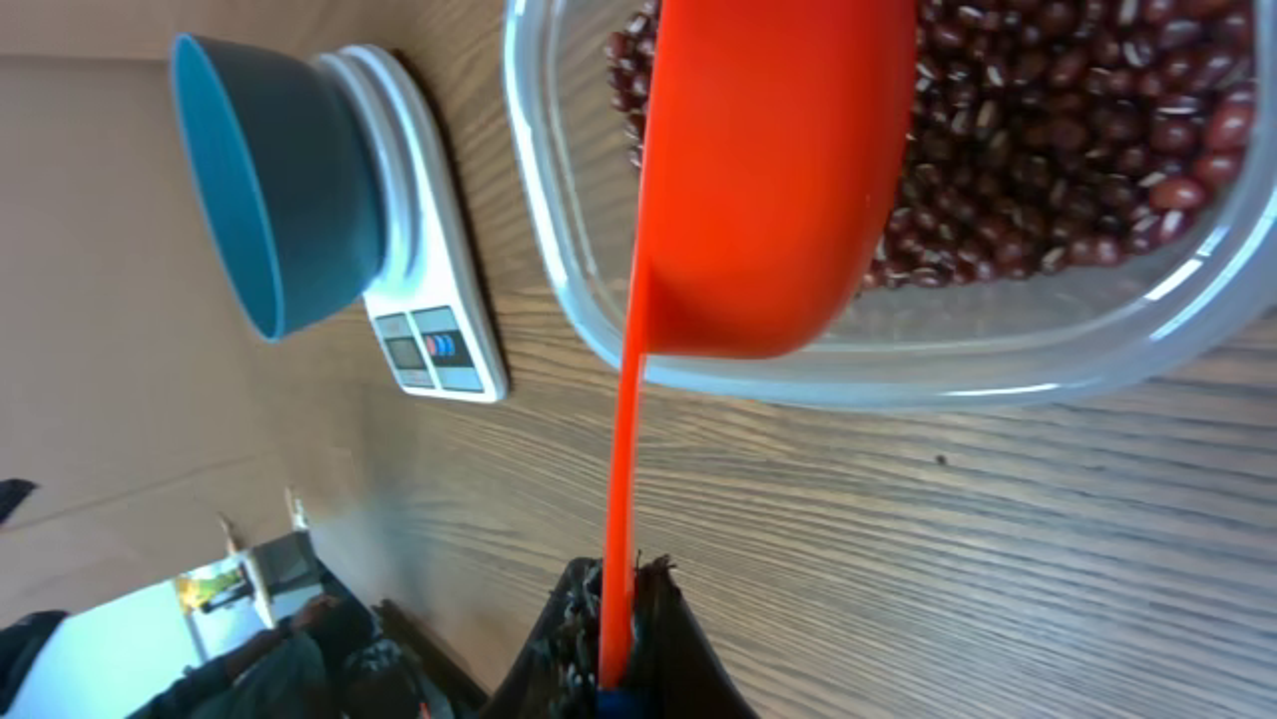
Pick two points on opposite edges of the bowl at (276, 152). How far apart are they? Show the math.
Physical span ≈ 13.9 cm
Edges: (240, 45), (329, 314)
Span in pixels = sqrt((329 - 240)^2 + (314 - 45)^2) = 283 px
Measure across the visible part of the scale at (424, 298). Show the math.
Physical span ≈ 21.2 cm
Edges: (355, 46), (451, 397)
Span in pixels = sqrt((451 - 355)^2 + (397 - 46)^2) = 364 px
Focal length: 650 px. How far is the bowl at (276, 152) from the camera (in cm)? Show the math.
Distance from the camera = focal length * physical span / span in pixels = 650 * 13.9 / 283 = 31.9 cm
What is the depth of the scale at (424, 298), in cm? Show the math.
Distance from the camera = focal length * physical span / span in pixels = 650 * 21.2 / 364 = 37.9 cm
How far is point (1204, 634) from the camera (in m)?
0.154
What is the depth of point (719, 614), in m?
0.294
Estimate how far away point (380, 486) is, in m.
0.672
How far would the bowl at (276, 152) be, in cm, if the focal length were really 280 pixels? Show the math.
Distance from the camera = focal length * physical span / span in pixels = 280 * 13.9 / 283 = 13.8 cm
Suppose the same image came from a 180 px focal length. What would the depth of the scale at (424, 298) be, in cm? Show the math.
Distance from the camera = focal length * physical span / span in pixels = 180 * 21.2 / 364 = 10.5 cm
